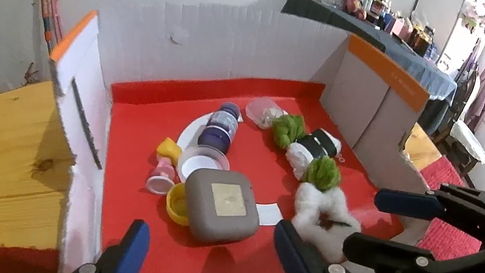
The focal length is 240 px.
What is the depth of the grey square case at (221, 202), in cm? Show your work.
Physical size ≈ 4.6 cm
Opposite edges: (219, 170), (225, 241)
Size in the image = √((225 − 219)² + (241 − 170)²) = 71 px
Distance = focal length × physical size ÷ size in the image = 240 × 4.6 ÷ 71 = 15.5 cm
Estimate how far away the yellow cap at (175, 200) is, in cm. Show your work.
Physical size ≈ 2.8 cm
Opposite edges: (173, 184), (178, 224)
Size in the image = √((178 − 173)² + (224 − 184)²) = 40 px
Distance = focal length × physical size ÷ size in the image = 240 × 2.8 ÷ 40 = 16.8 cm
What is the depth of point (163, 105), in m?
0.239
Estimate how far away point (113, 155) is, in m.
0.193
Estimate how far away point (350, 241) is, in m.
0.108
